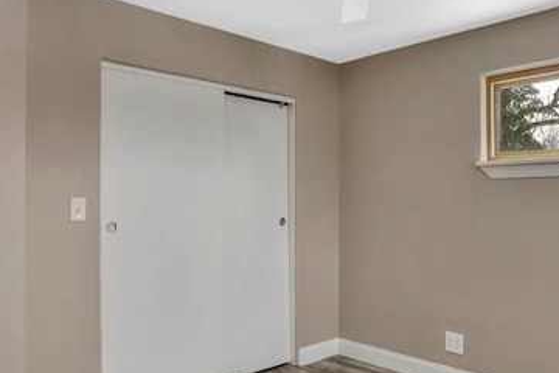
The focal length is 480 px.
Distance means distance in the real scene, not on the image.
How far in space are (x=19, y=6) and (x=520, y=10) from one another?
2.58 metres

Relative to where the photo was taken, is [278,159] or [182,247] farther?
[278,159]

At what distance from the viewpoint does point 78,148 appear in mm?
2654

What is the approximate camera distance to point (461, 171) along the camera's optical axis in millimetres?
3104

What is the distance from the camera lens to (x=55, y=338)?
100 inches

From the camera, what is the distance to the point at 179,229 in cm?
305

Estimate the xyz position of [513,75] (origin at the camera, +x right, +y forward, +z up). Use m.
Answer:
(1.48, 2.93, 0.70)

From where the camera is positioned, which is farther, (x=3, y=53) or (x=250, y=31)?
(x=250, y=31)

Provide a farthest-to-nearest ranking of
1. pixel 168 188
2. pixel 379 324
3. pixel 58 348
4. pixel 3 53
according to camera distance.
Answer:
pixel 379 324
pixel 168 188
pixel 58 348
pixel 3 53

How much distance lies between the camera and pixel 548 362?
2650mm

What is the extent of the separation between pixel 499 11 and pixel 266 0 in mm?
1362

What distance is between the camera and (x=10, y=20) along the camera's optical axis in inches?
84.6

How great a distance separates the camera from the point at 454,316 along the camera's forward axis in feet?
10.2

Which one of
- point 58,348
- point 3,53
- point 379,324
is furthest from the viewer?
point 379,324

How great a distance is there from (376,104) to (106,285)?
228cm

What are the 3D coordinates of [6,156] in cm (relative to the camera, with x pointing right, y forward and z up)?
(-113, 212, 12)

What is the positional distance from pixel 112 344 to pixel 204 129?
4.60 feet

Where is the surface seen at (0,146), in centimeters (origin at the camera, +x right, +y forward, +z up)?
(-114, 210, 16)

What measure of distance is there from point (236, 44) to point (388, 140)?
130 cm

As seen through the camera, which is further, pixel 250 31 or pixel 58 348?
pixel 250 31

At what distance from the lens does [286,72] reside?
11.9 ft

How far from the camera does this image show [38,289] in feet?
8.23

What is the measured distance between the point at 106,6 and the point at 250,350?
7.82 ft
